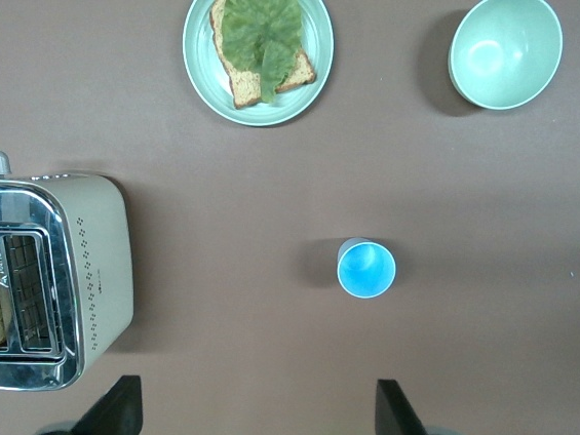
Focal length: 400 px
If someone named the wrong side of the toaster for the light-blue cup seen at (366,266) from the camera's view, which side would the error say: left or right? -> Left.
A lid slides in horizontally and hides the light-blue cup only after hiding the toaster. From which side of the image does it enter: left or right? -> Left.
